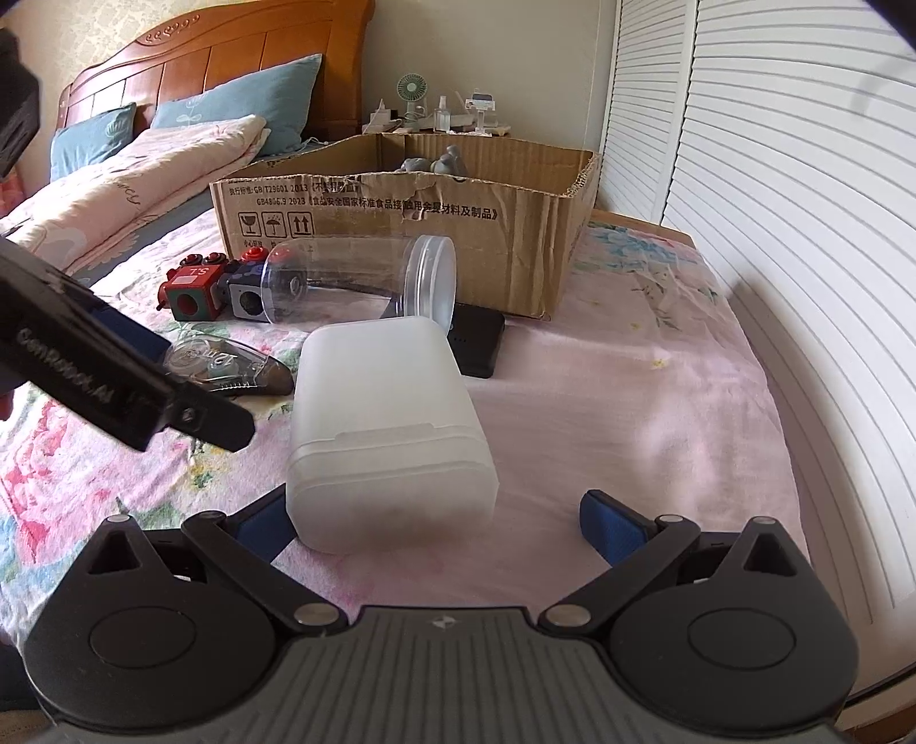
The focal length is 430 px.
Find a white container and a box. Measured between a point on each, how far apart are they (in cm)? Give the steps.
White container: pixel (389, 460), depth ~ 10.5 cm
Box: pixel (513, 220), depth ~ 20.2 cm
Offset in the image plane ~ 11.5 cm
Depth offset = 20.2 - 10.5 = 9.7 cm
Distance = sqrt(offset in the image plane**2 + depth offset**2) = sqrt(11.5**2 + 9.7**2) = 15.0 cm
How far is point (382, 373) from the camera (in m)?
0.130
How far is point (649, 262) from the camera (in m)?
0.324
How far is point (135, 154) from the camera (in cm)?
84.5
